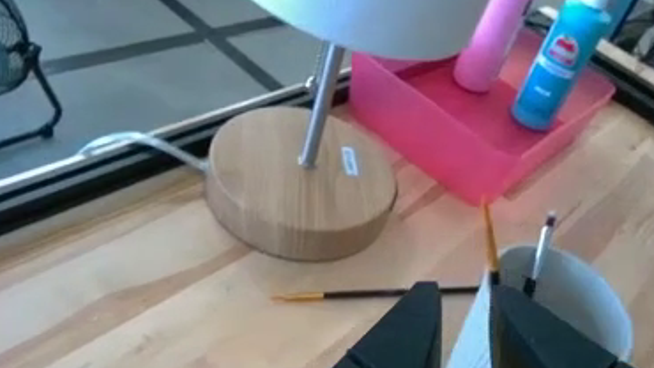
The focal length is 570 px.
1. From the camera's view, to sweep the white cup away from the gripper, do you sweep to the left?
no
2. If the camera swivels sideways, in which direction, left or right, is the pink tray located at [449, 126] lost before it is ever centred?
left
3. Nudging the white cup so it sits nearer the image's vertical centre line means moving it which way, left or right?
left
